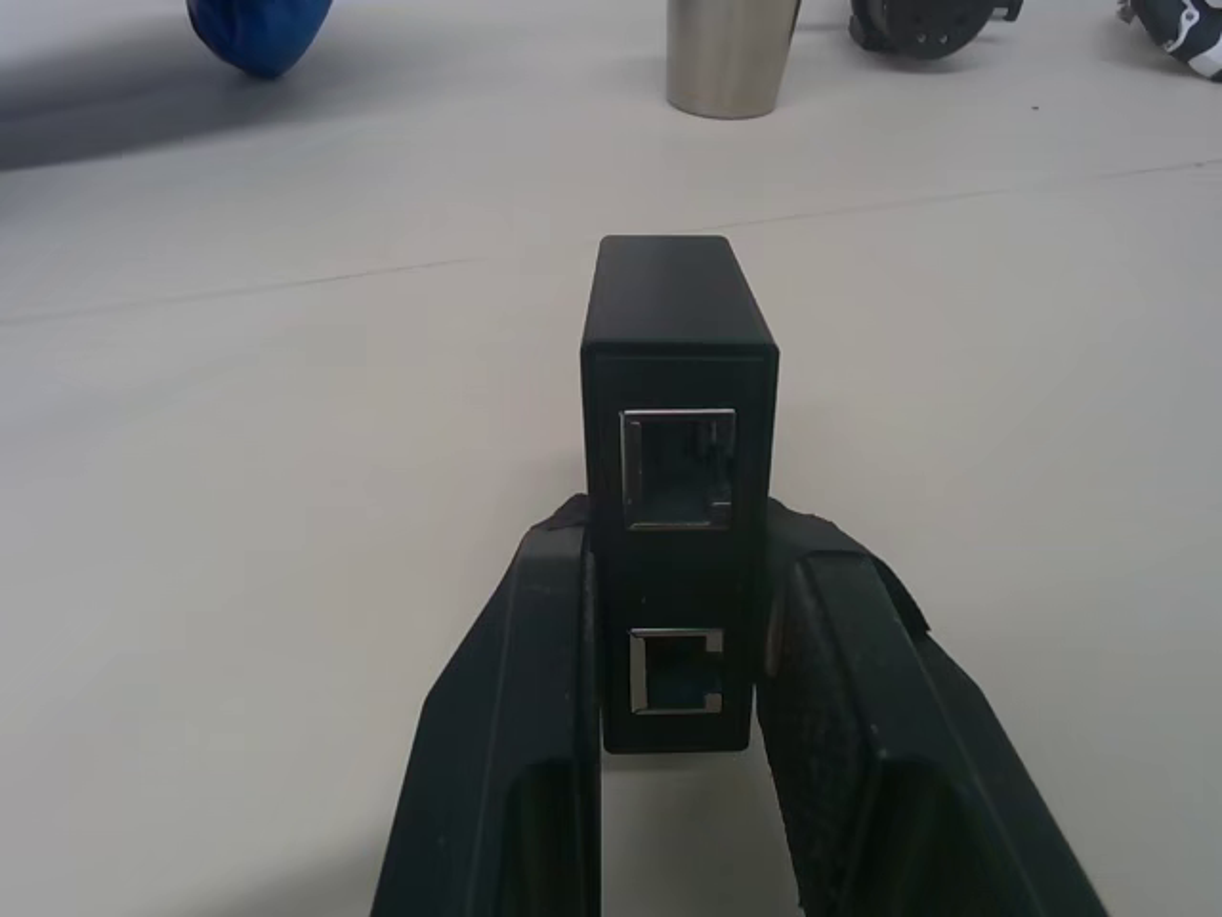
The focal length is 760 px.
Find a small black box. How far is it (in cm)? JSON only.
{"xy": [676, 344], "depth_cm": 7.7}
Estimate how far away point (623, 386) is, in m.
0.08
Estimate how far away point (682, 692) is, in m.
0.09
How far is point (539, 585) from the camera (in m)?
0.07
